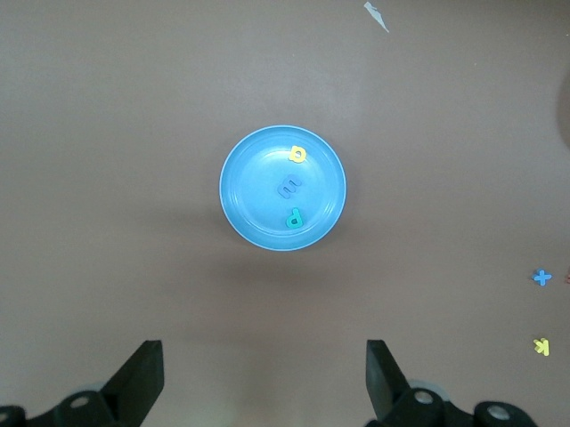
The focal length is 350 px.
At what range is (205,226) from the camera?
0.573 metres

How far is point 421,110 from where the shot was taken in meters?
0.541

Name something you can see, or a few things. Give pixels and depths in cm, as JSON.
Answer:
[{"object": "blue plate", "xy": [254, 191], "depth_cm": 55.7}]

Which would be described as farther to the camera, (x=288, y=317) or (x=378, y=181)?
(x=288, y=317)

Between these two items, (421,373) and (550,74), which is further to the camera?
(421,373)

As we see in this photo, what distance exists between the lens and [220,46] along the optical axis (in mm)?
518

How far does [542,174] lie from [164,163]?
61.9cm

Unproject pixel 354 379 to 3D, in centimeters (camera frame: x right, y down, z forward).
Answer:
(12.3, 30.1, 63.7)

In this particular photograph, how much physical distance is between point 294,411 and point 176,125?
555 mm

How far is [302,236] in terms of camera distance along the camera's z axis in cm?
56.4

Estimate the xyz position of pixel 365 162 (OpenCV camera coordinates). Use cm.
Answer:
(12.5, -8.9, 55.7)

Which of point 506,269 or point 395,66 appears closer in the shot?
point 395,66

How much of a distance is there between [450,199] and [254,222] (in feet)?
1.072

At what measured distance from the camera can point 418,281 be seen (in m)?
0.600

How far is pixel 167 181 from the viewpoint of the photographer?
557mm

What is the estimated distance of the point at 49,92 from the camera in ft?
1.728

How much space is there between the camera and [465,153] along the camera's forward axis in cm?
55.6

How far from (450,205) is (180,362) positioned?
1.797ft
